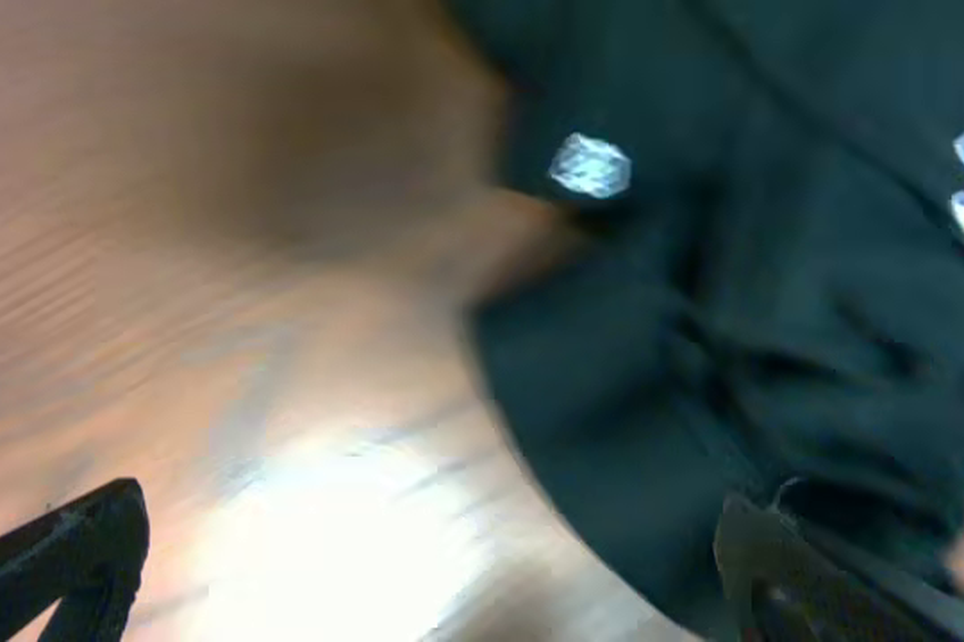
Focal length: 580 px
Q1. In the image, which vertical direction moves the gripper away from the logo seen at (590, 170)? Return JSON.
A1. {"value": "down"}

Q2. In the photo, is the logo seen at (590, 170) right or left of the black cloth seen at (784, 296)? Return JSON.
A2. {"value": "left"}

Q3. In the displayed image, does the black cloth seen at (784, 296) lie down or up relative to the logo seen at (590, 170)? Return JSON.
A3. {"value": "down"}

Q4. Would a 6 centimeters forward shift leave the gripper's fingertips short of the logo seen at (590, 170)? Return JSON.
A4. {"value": true}

